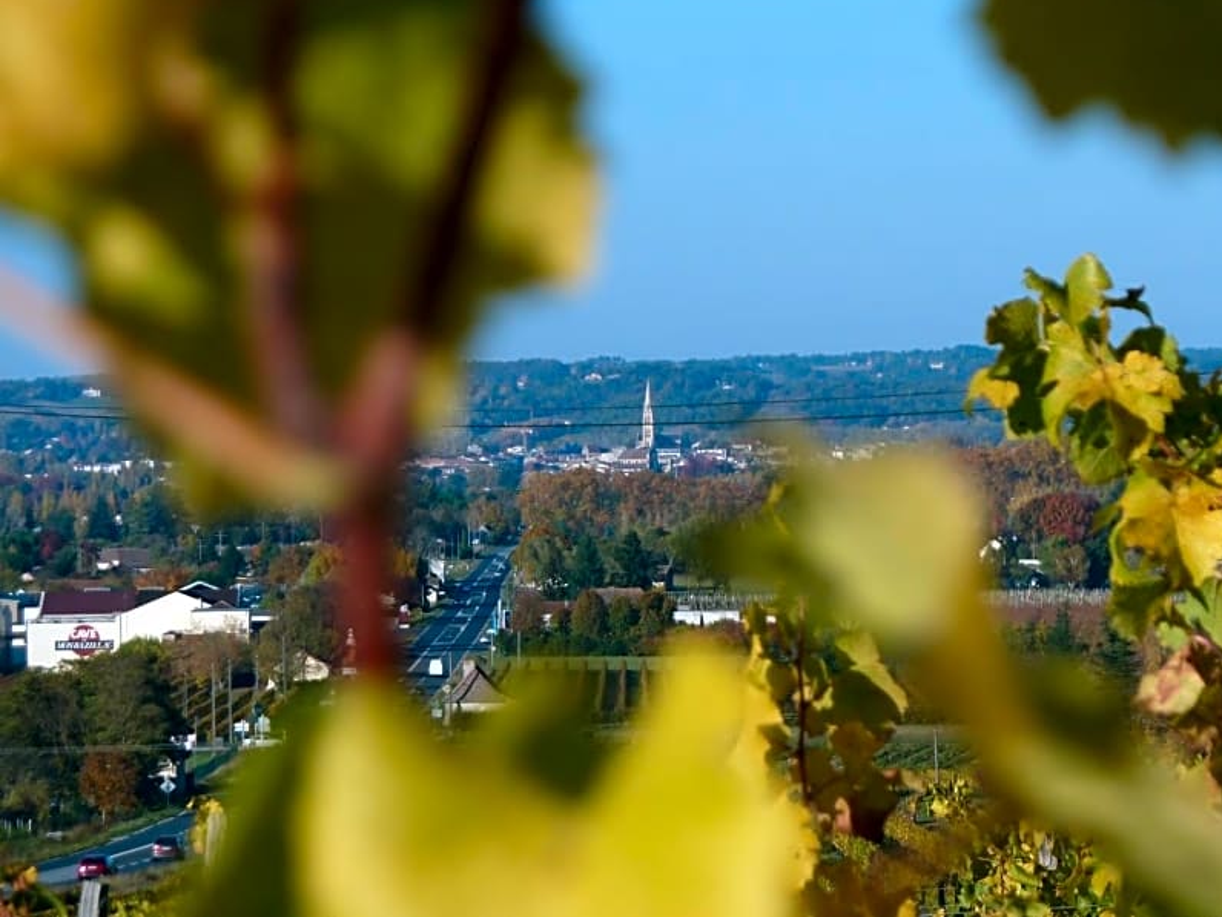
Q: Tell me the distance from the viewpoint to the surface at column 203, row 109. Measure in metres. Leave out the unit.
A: 0.784
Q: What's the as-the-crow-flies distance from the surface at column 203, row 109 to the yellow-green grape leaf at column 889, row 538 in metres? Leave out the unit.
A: 0.261
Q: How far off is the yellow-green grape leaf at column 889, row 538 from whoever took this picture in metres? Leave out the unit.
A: 0.731
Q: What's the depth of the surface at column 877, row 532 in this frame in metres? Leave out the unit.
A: 0.731
